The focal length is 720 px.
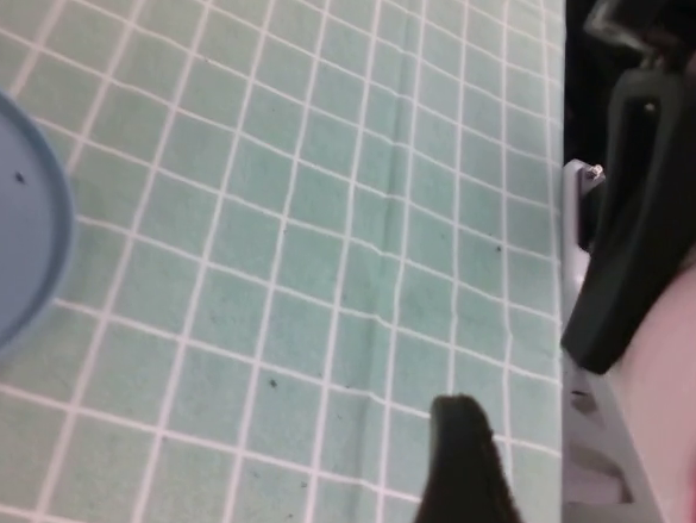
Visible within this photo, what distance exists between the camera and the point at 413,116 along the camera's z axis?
541 mm

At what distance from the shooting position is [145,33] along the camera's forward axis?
0.459m

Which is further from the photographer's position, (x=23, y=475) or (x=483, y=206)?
(x=483, y=206)

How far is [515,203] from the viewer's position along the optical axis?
54.3 centimetres

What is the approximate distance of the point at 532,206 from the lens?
1.808 ft

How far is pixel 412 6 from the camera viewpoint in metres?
0.614

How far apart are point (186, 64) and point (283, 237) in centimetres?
13.1

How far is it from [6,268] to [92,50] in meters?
0.154

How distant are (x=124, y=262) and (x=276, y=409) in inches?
4.33

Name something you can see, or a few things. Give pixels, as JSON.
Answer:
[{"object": "cup", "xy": [672, 435]}]

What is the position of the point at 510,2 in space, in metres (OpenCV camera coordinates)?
(0.155, -0.245, 0.697)

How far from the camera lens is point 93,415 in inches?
13.12

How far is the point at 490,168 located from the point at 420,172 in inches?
2.70

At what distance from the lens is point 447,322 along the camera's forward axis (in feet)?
1.486

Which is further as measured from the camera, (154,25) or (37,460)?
(154,25)

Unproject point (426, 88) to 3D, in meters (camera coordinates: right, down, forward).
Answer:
(0.061, -0.134, 0.566)

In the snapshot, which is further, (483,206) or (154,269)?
(483,206)

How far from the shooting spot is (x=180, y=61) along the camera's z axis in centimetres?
46.2
